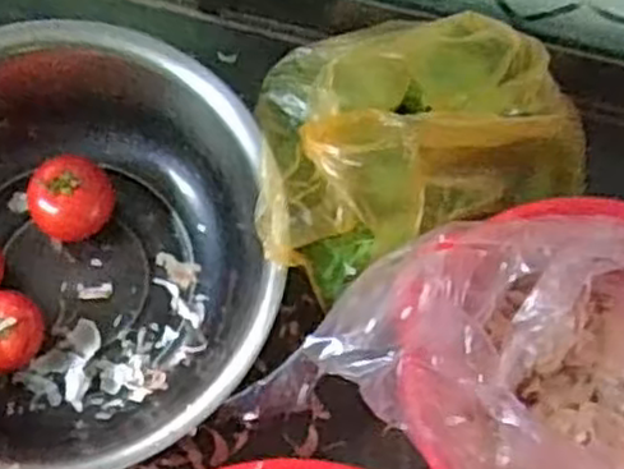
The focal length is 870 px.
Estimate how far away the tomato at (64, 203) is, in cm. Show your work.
Endpoints: (25, 196), (115, 196)
Actual size ≈ 7.9 cm
Apparent size = 115 − 25 = 90 px
Distance = focal length × actual size / apparent size = 870 × 7.9 / 90 = 76.4 cm
